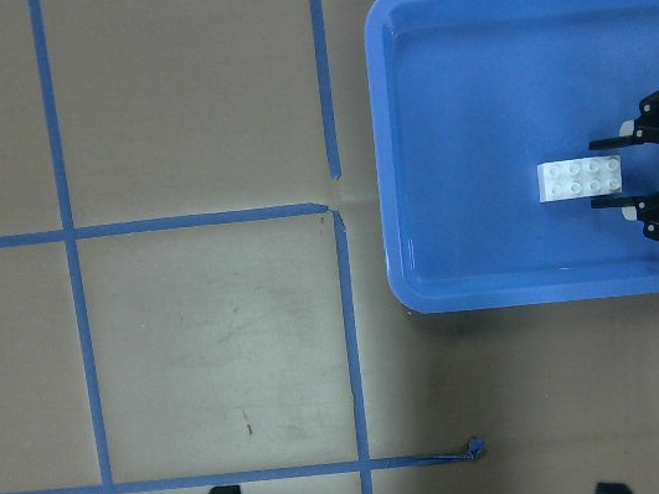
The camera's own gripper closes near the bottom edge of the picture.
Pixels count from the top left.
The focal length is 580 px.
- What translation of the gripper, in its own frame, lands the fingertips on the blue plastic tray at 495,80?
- Go 3.4 in right, 7.6 in up and 14.2 in forward.
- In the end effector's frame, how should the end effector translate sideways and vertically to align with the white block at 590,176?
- Aligning the claw with the white block at 590,176 in the gripper frame takes 6.5 in right and 4.3 in up.
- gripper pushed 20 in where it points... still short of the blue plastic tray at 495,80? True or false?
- false
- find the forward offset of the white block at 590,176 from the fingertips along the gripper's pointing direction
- Approximately 13.5 in.
